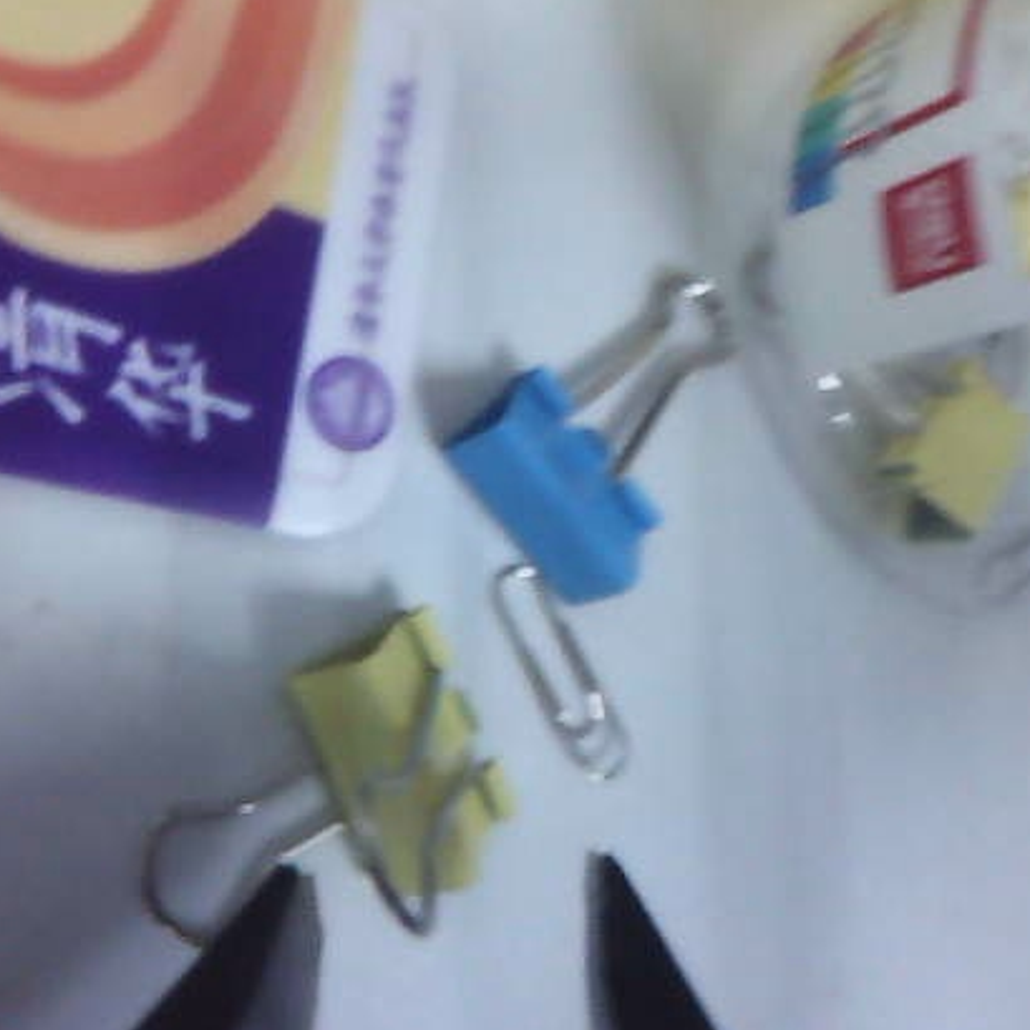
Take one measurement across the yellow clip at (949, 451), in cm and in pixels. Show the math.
Real span ≈ 1.4 cm
Edge pixels: (920, 427), (1002, 497)
Span in pixels = √((1002 - 920)² + (497 - 427)²) = 108 px
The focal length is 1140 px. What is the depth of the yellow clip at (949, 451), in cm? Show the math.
Distance from the camera = focal length × real span / span in pixels = 1140 × 1.4 / 108 = 14.8 cm
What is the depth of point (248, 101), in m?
0.124
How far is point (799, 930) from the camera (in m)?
0.152
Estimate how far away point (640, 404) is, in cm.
15.2
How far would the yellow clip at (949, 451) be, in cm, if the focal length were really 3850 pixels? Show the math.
Distance from the camera = focal length × real span / span in pixels = 3850 × 1.4 / 108 = 49.9 cm
